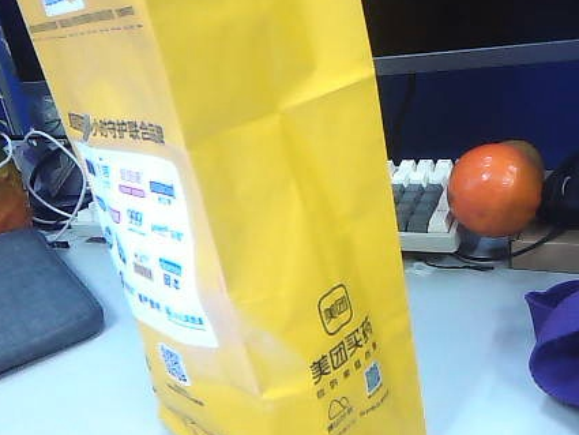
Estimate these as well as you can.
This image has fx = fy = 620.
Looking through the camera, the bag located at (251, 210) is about 241 millimeters away.
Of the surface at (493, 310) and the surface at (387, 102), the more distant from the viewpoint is the surface at (387, 102).
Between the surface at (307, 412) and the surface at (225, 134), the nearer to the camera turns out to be the surface at (225, 134).
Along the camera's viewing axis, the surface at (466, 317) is 470 millimeters out.
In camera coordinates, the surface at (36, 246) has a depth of 682 millimeters.
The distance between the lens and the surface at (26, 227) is 742 millimeters.
